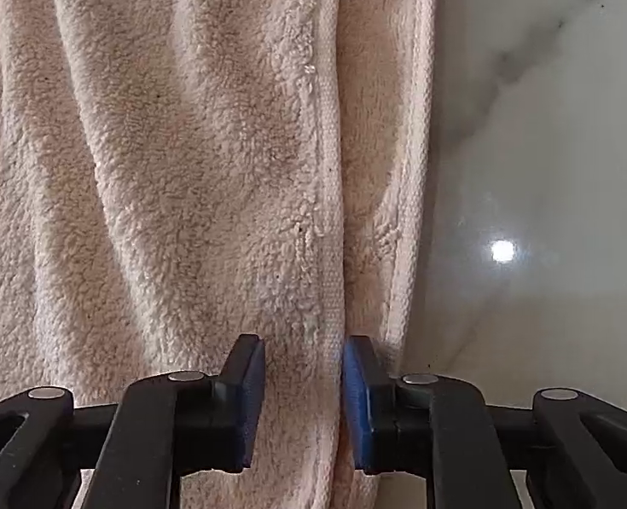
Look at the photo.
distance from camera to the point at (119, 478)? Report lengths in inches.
2.7 in.
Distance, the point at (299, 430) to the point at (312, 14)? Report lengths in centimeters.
11.1 cm.
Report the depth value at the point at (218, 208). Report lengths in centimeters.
17.3 cm.
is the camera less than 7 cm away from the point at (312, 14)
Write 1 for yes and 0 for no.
0
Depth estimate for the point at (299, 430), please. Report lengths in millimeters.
142 mm.
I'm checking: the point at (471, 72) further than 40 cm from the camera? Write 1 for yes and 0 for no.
0
